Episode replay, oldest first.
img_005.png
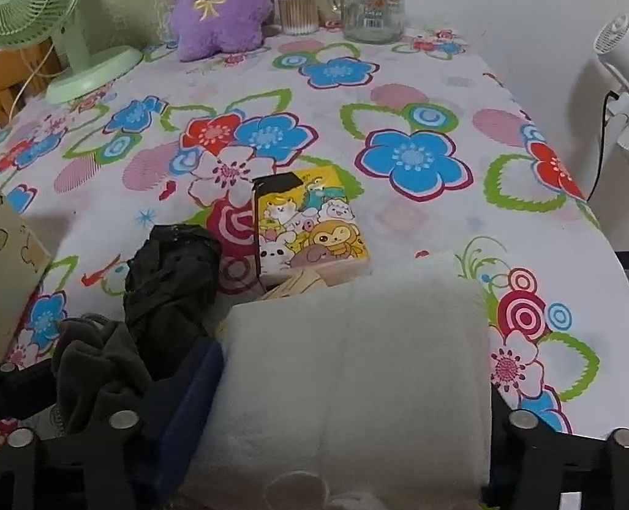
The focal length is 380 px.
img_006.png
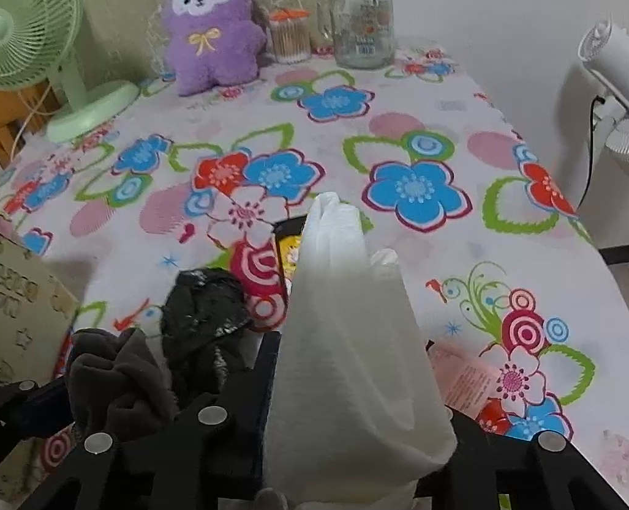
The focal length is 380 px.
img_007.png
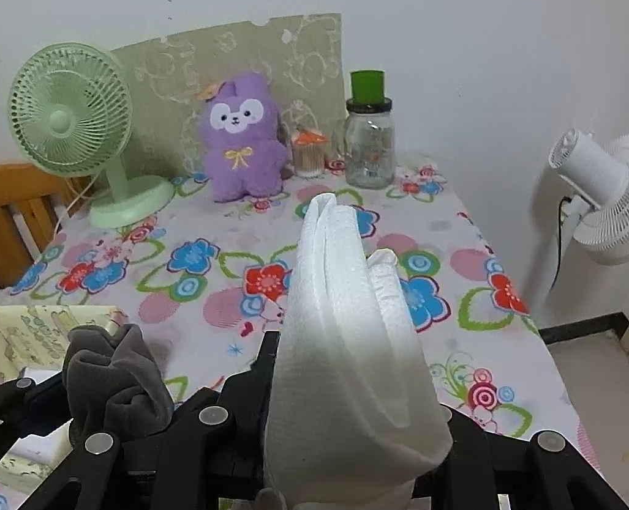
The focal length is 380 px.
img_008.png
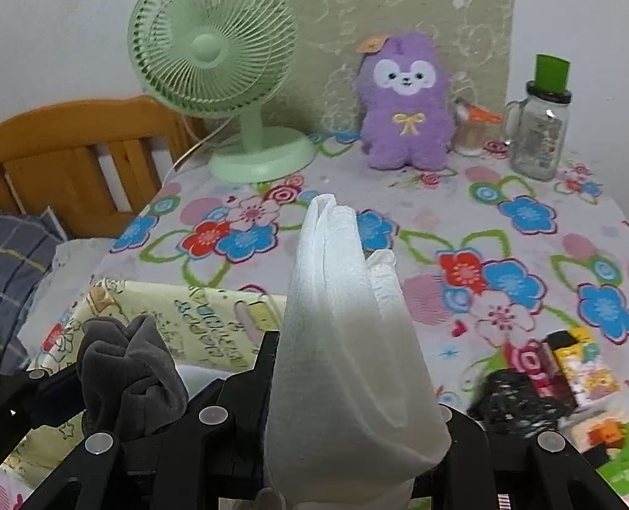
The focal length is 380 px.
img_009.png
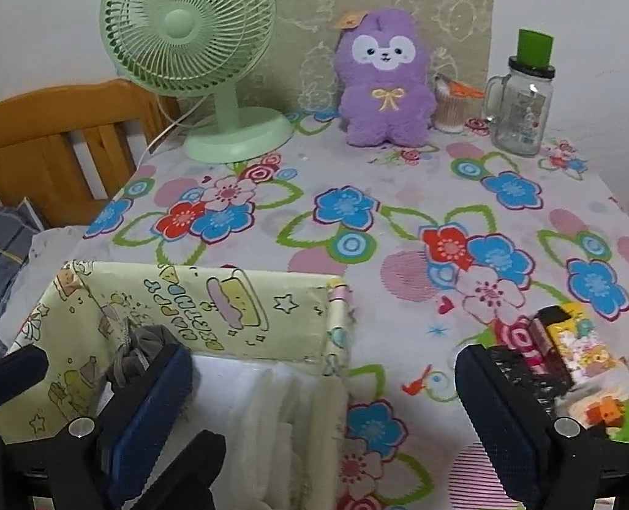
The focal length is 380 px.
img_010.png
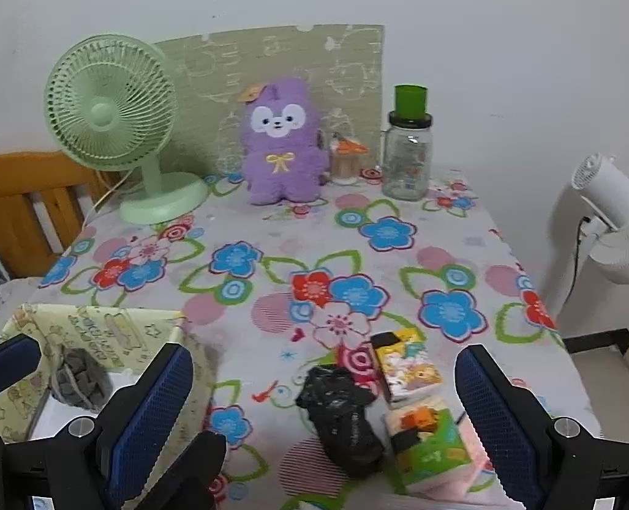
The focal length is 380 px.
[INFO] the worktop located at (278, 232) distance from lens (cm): 55.1
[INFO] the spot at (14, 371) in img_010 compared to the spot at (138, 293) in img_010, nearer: spot at (14, 371) in img_010
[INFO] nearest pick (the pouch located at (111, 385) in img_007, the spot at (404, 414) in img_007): spot at (404, 414) in img_007
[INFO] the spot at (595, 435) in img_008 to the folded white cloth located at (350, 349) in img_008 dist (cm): 25.6
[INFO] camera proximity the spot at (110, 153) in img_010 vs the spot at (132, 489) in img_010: spot at (132, 489) in img_010
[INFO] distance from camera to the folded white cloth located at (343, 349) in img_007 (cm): 6.2
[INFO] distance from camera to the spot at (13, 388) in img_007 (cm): 9.8
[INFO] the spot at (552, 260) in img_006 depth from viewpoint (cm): 21.3
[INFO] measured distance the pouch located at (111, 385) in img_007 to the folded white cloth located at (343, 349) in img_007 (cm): 8.0
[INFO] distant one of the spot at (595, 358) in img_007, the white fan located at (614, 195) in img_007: spot at (595, 358) in img_007
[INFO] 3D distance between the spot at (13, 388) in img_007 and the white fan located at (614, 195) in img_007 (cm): 82.4
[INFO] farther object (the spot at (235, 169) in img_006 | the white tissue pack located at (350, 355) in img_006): spot at (235, 169) in img_006
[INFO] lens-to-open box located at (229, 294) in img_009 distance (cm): 21.7
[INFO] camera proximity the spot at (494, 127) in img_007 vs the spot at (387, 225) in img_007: spot at (387, 225) in img_007
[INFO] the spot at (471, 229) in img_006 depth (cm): 24.0
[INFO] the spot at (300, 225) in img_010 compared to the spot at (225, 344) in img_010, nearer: spot at (225, 344) in img_010
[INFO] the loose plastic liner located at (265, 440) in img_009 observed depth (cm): 14.0
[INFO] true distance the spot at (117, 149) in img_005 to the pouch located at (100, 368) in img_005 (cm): 26.3
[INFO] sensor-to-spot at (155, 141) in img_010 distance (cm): 51.0
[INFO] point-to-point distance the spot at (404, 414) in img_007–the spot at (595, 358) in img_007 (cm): 144.1
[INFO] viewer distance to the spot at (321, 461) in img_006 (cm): 6.3
